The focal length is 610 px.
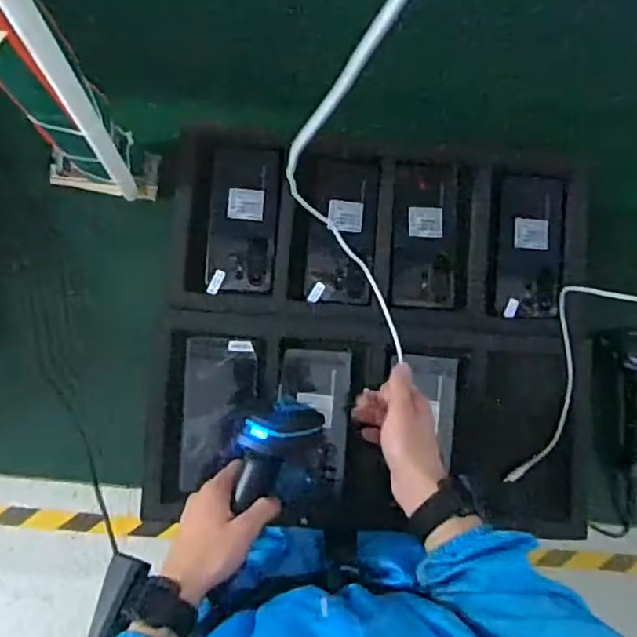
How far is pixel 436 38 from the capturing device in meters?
0.685

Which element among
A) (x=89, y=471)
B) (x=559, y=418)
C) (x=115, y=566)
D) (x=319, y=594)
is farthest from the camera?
(x=559, y=418)

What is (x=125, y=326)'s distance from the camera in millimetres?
663

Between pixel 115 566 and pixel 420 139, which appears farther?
pixel 420 139

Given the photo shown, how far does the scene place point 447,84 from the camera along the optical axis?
27.78 inches

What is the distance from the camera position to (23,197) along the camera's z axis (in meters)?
0.695

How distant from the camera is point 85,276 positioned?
67.0cm

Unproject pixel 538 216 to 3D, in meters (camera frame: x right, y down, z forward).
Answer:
(0.269, -0.124, 0.750)

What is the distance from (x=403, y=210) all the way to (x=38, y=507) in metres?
1.116

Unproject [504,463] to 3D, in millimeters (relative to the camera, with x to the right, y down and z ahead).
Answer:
(205, 160, 678)

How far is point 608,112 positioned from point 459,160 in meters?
0.165

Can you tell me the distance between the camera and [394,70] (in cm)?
69.9

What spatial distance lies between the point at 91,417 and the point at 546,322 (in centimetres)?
51.7

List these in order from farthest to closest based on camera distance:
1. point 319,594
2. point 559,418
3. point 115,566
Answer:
point 559,418
point 115,566
point 319,594

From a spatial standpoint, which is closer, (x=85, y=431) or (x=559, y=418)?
(x=85, y=431)

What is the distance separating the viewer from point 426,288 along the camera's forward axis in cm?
73.0

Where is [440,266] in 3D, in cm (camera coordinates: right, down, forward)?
(14.6, -6.3, 73.5)

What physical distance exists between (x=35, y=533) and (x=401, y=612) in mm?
1198

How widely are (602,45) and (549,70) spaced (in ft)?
0.184

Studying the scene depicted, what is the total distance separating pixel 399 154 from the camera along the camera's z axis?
0.727m

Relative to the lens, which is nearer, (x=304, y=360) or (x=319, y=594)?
(x=319, y=594)

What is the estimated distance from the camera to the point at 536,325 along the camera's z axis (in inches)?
28.30

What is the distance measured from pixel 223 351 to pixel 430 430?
0.243 meters
